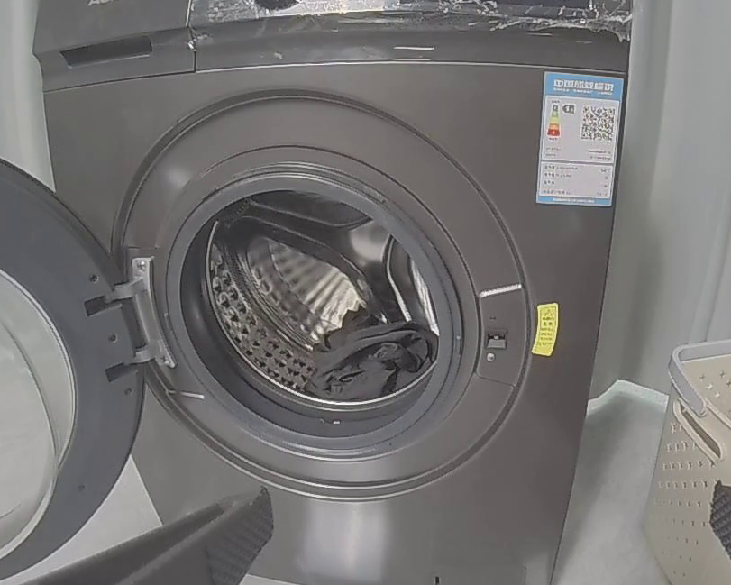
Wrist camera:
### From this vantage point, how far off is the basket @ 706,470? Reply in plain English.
In camera coordinates, the basket @ 706,470 has a depth of 47.6 centimetres.

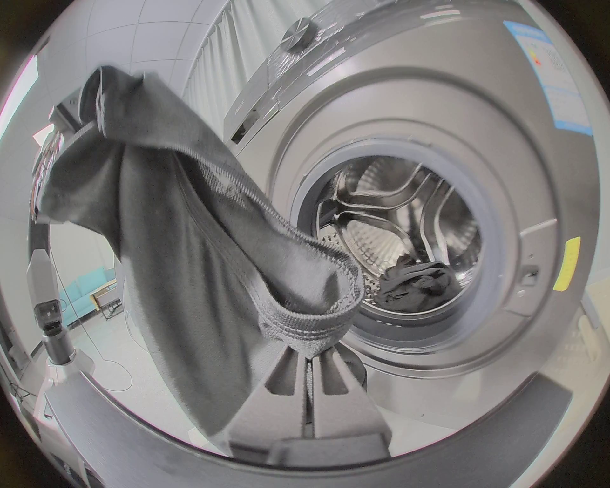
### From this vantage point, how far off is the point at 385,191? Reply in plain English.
In camera coordinates, the point at 385,191 has a depth of 43.5 centimetres.

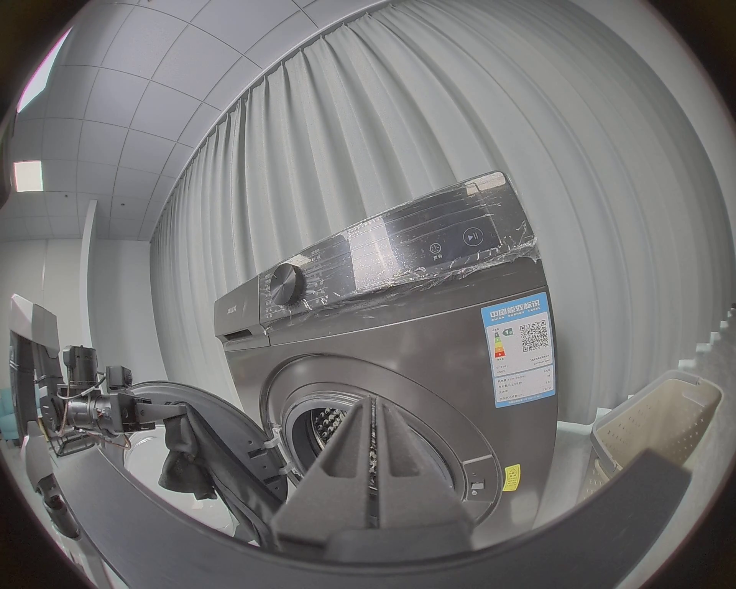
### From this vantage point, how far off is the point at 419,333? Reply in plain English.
In camera coordinates, the point at 419,333 has a depth of 20.2 centimetres.

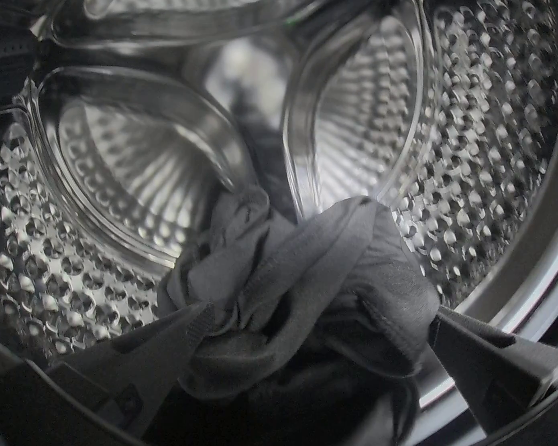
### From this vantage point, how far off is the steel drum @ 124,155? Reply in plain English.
In camera coordinates, the steel drum @ 124,155 has a depth of 18.9 centimetres.

